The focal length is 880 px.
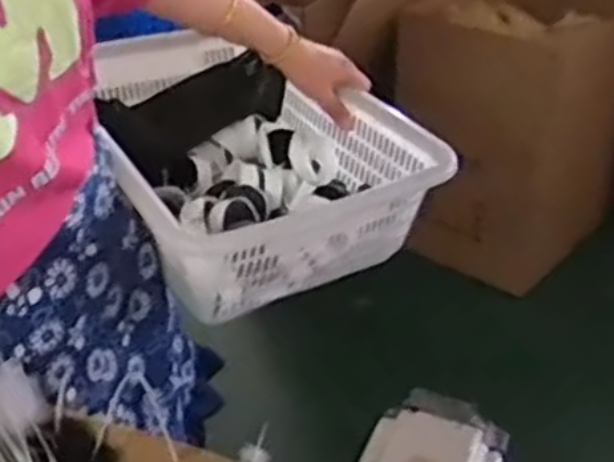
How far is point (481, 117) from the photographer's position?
2001 millimetres

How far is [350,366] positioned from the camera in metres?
2.399

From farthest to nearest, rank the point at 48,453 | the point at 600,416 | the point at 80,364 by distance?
the point at 600,416 > the point at 80,364 > the point at 48,453

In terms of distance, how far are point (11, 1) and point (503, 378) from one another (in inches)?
74.00

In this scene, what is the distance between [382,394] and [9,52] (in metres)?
1.956

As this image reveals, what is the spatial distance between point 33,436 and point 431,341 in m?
1.762

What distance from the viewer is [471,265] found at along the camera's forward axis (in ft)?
7.311

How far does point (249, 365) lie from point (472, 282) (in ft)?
2.105

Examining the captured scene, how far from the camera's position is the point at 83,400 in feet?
2.474

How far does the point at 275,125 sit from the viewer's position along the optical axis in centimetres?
100.4

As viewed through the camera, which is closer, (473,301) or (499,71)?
(499,71)

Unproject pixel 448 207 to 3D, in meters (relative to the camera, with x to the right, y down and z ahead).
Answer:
(0.352, -0.060, 2.176)

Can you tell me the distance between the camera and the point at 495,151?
2.059 meters

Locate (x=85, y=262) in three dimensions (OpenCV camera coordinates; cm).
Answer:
(-17.8, 2.5, 72.3)

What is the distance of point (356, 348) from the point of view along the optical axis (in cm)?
238.4

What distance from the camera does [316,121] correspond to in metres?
1.014

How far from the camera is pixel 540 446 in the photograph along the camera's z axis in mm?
2199

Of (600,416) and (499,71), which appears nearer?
(499,71)

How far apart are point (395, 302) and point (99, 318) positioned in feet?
5.316

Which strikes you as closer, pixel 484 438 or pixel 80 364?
pixel 484 438

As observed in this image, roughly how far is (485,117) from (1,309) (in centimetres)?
150.0

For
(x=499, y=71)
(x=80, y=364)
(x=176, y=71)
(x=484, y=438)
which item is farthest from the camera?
(x=499, y=71)

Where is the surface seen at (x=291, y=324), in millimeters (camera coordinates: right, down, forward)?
(-40, 249, 2384)
